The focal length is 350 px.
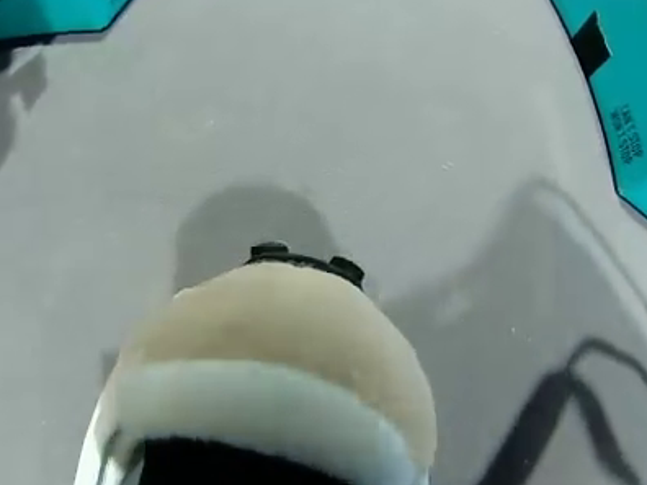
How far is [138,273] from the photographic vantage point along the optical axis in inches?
5.42

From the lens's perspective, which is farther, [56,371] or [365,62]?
[365,62]

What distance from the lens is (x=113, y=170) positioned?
14.8 centimetres

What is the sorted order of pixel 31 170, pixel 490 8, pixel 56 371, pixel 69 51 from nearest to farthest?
pixel 56 371, pixel 31 170, pixel 69 51, pixel 490 8

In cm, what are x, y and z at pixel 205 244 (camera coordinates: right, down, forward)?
(-5.2, 0.0, 14.6)

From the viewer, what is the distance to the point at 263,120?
0.166 meters

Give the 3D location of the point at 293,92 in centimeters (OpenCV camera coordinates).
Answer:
(-1.4, -8.0, 17.3)

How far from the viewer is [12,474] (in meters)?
0.096

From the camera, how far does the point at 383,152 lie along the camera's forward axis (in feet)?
0.561

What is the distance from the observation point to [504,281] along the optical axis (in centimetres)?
16.4

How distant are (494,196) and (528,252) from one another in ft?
0.119

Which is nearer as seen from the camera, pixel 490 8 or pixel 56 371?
pixel 56 371

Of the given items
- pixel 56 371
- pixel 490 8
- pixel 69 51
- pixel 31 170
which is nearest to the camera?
pixel 56 371

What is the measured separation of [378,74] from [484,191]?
0.291 feet

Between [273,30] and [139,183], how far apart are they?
12.6 centimetres

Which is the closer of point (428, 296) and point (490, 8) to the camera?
point (428, 296)

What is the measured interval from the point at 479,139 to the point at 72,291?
0.232m

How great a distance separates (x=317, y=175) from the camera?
0.162m

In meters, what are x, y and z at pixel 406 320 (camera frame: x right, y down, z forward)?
(0.038, 0.034, 0.151)

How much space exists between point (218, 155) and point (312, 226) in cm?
5.7

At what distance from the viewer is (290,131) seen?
0.166 metres

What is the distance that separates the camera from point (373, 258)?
15.6 cm

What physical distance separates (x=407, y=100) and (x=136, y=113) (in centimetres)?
15.0
